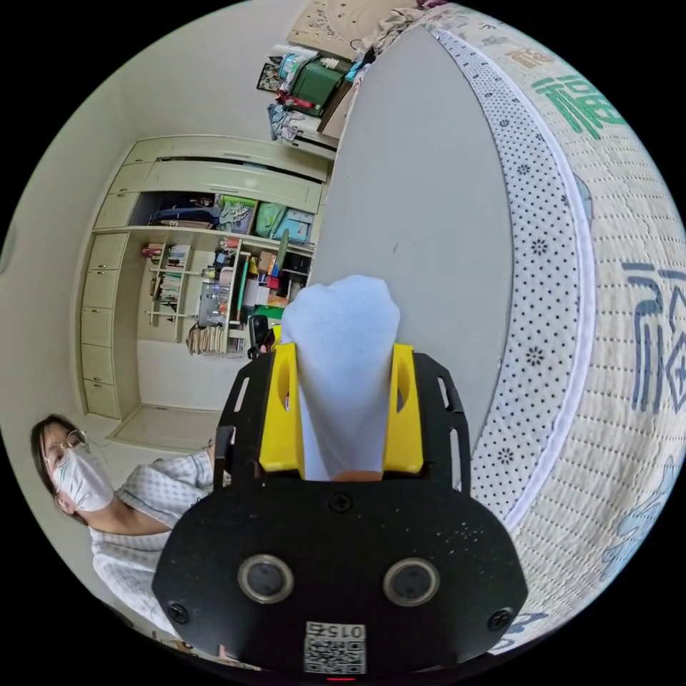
please estimate depth for the spot at x=255, y=499
A rough figure will do. Write numbers in words.
=> Four centimetres
Quick one: the spot at x=262, y=181 or the spot at x=371, y=508, which is farther out from the camera?
=> The spot at x=262, y=181
Between the spot at x=388, y=501 and the spot at x=183, y=251, what's the distance? A rough figure will do. Write numbers in words.
=> Three hundred sixty-five centimetres
What is the depth value of the spot at x=211, y=224? A rough figure will do. Write numbers in words.
=> Two hundred three centimetres
Depth to the spot at x=183, y=251, please. A rough figure will do. Write numbers in words.
=> Two hundred twenty-six centimetres
Distance of the spot at x=299, y=250 from the lens? A rough figure will do. Write numbers in words.
=> Two hundred forty-four centimetres
Determine whether the spot at x=388, y=501 is positioned at a distance of less than 2 centimetres from the camera. True or false?
=> False
distance the spot at x=299, y=250 and the spot at x=211, y=224
A rough figure will do. Write numbers in words.
=> One hundred twenty-eight centimetres
